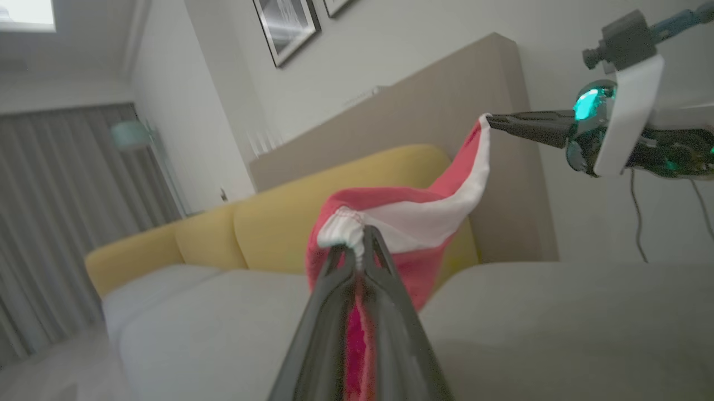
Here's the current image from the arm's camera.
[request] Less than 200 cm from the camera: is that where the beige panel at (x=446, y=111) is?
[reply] Yes
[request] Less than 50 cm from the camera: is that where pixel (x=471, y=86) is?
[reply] No
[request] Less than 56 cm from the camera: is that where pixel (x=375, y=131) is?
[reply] No
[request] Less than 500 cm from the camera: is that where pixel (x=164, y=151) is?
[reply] Yes
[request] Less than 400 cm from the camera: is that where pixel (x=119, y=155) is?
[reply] Yes
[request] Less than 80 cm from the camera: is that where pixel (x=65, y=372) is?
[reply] No
